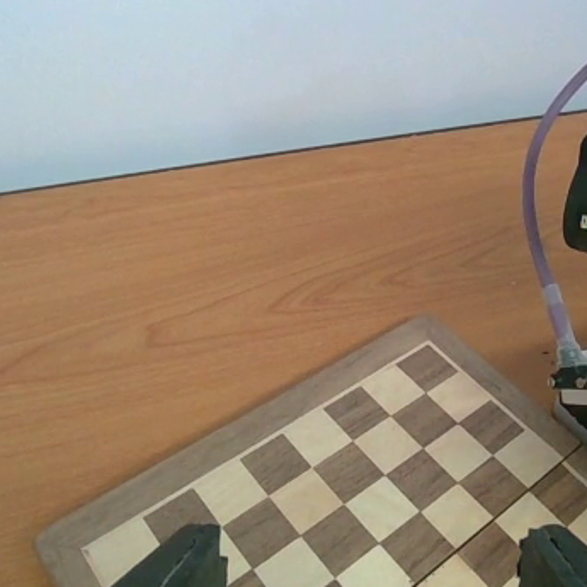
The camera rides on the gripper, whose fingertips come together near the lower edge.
- the board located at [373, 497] approach-axis distance ahead of gripper (mm): 231
